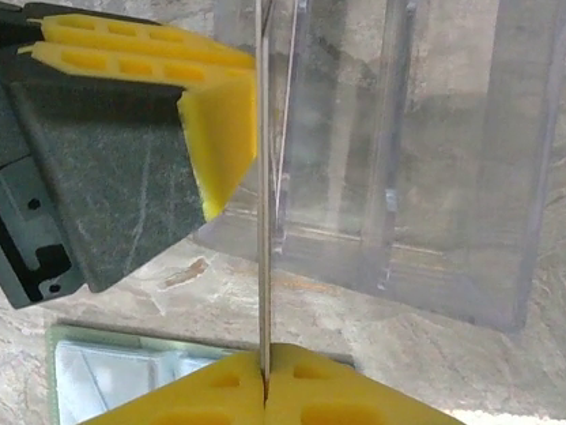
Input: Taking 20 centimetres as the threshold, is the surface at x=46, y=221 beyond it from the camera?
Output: no
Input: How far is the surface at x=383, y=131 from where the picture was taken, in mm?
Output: 194
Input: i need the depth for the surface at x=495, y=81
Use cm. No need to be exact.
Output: 18
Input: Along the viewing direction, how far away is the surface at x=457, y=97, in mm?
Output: 182
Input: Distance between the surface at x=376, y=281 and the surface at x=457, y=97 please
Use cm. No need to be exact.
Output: 7
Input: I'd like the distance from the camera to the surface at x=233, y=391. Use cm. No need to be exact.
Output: 8
